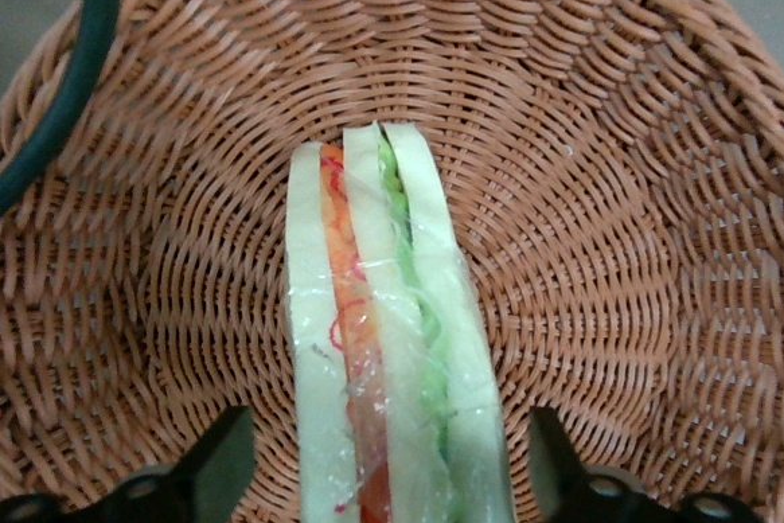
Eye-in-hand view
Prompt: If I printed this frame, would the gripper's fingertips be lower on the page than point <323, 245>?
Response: Yes.

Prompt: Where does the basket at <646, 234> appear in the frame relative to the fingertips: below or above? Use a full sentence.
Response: The basket at <646, 234> appears above the fingertips in the frame.

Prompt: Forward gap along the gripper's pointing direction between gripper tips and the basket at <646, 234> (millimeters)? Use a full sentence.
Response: Looking down the gripper's axis, the fingertips are behind the basket at <646, 234> by 49 millimeters.

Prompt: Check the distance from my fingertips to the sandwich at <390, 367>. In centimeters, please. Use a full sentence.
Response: The sandwich at <390, 367> lies roughly 4.2 centimeters from the fingertips.

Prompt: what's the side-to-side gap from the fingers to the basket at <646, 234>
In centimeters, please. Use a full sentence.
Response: Centering the tool tip on the basket at <646, 234> calls for a sideways translation of 9.6 centimeters to the right.

